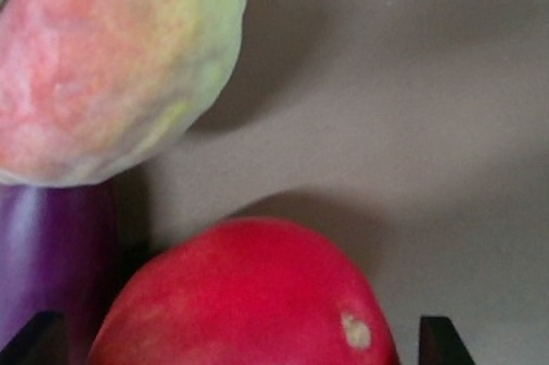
Q: If you crop this photo from the top edge downward, is the red apple near (245, 359) the last of the two to be cut away, compared with the purple eggplant near (48, 240)?
A: yes
Q: Would the peach near (110, 47) need a longer hook than the purple eggplant near (48, 240) to pull it in to the camera?
A: no
Q: If the red apple near (245, 359) were mistakenly moved to exactly where the purple eggplant near (48, 240) is, would it shift to the left or right?
A: left
Q: If the red apple near (245, 359) were turned to face away from the peach near (110, 47), which way would it face in the image, left or right?
A: right
Q: Swiping the purple eggplant near (48, 240) toward the gripper: left or right, from the camera's view?
A: right
Q: Suppose the wrist-camera picture is spun 180 degrees. Of the peach near (110, 47) or the purple eggplant near (48, 240), which ends up closer to the image's top?
A: the purple eggplant
